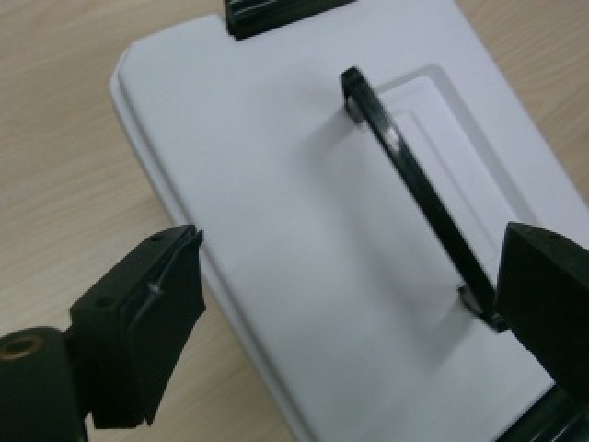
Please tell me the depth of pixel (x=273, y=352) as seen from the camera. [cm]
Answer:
14.8 centimetres
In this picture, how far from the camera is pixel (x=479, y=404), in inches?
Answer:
6.2 inches
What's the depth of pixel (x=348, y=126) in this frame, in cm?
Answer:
17.4 centimetres
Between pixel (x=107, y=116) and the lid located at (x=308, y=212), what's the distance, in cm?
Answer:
20.1 centimetres
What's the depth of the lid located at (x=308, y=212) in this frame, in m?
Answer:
0.162 metres
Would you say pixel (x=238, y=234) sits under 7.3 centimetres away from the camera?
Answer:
no
